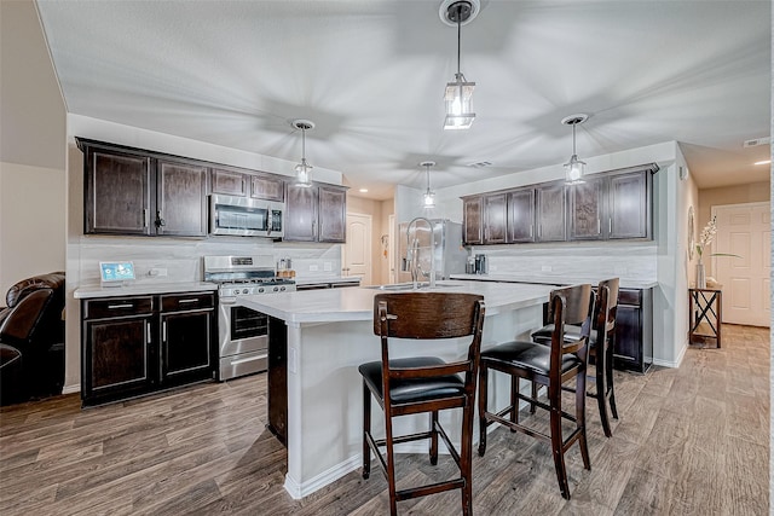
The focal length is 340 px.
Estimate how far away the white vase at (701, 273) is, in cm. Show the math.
Endpoints: (700, 261), (701, 288)
True size ~ 38.0 cm
Size in the image = sqrt((701 - 700)**2 + (288 - 261)**2) = 27 px
Distance from the camera = focal length * true size / size in the image = 340 * 38.0 / 27 = 478.5 cm
